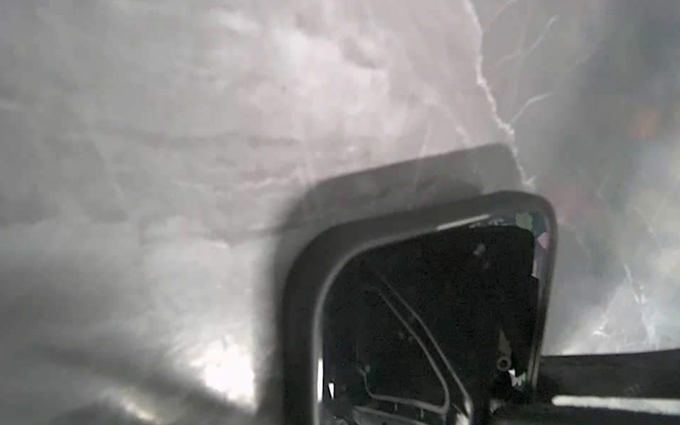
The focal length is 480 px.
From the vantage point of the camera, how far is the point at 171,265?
2.77 inches

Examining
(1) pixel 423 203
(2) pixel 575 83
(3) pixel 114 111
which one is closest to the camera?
(3) pixel 114 111

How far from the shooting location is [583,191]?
0.522ft

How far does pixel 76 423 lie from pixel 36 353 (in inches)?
0.48

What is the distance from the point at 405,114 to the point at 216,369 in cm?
5.8

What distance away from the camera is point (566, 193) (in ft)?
0.49

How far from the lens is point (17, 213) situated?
5.6cm

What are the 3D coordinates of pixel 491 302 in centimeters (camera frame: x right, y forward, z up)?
(3.5, 11.3, -2.0)

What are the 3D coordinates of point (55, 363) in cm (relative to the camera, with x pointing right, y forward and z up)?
(-3.9, 6.2, -1.9)

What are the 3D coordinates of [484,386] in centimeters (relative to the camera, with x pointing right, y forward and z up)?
(3.5, 11.5, -4.0)

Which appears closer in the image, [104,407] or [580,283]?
[104,407]

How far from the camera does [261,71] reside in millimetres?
75

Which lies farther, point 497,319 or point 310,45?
point 497,319

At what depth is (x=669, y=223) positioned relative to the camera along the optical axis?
0.745 feet

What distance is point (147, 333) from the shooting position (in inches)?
2.75

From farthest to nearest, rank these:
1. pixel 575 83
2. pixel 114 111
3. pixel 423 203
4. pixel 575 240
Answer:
pixel 575 240 > pixel 575 83 > pixel 423 203 > pixel 114 111

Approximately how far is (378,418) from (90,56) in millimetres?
79

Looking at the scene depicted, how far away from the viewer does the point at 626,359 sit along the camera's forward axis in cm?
12.3

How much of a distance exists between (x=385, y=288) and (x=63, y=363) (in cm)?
5.6

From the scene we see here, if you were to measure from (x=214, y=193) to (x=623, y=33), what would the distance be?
0.14 metres

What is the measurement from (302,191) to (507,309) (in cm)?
6.3

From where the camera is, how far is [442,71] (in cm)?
10.2

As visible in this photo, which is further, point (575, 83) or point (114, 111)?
point (575, 83)
